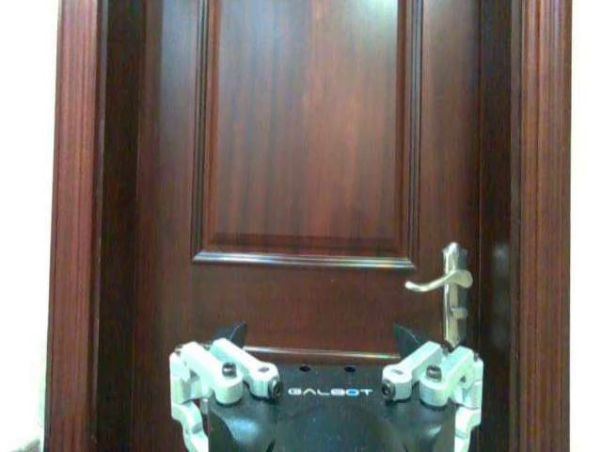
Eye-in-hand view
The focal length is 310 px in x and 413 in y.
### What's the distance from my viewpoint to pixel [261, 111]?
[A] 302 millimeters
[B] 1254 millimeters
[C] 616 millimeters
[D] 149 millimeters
[C] 616 millimeters

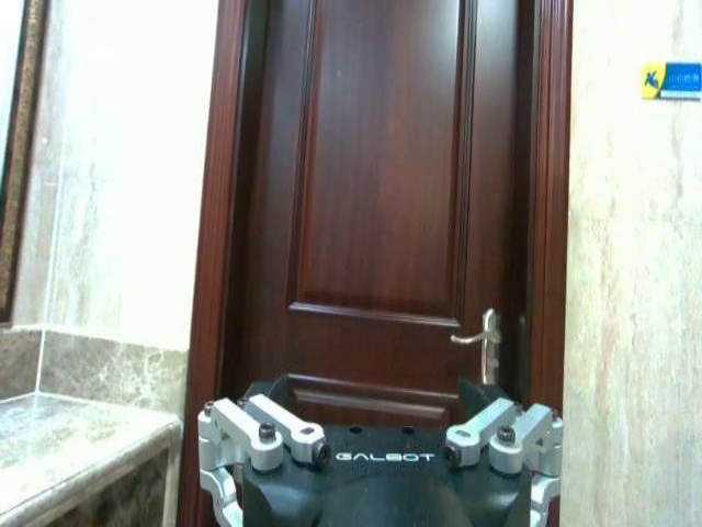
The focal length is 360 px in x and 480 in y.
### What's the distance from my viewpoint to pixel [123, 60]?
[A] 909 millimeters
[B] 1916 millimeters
[A] 909 millimeters

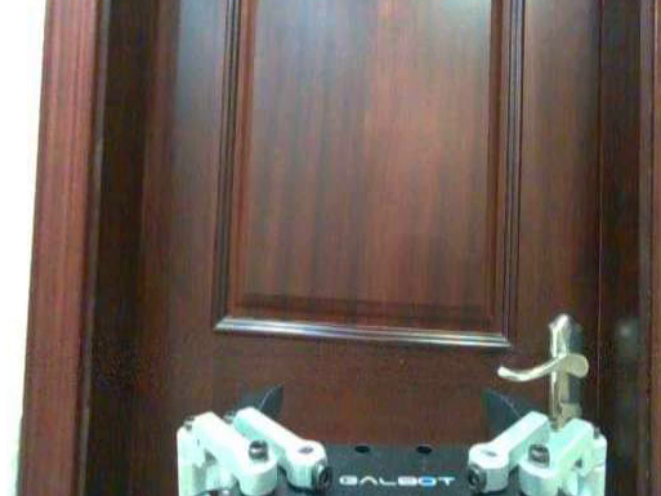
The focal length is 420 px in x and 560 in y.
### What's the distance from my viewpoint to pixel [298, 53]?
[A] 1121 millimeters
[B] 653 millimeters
[B] 653 millimeters

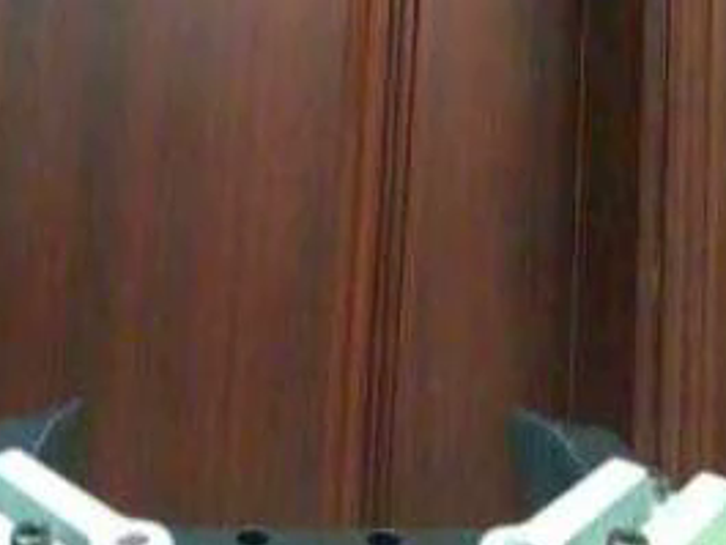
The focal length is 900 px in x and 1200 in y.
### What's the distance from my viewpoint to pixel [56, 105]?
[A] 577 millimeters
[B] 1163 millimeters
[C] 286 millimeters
[A] 577 millimeters

